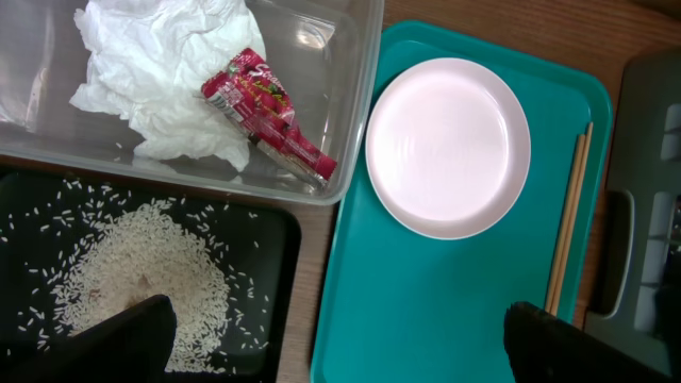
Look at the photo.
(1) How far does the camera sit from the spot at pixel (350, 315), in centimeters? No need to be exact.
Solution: 36 cm, roughly.
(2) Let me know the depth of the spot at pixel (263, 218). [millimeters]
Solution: The depth is 341 mm.
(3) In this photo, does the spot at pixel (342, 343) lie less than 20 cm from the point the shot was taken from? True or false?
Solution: false
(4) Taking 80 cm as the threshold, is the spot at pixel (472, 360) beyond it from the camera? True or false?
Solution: false
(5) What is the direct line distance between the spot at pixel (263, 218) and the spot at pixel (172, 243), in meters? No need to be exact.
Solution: My estimate is 0.09 m.
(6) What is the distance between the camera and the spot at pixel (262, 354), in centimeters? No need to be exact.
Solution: The depth is 35 cm.
